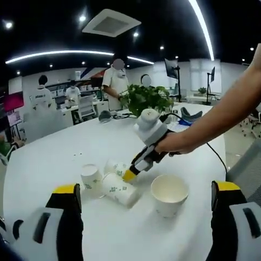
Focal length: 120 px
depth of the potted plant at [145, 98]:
77.1 cm.
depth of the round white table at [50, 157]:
50.9 cm.
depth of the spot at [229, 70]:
320.7 cm.
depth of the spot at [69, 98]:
349.0 cm.
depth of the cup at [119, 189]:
24.8 cm.
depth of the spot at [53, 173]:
38.6 cm.
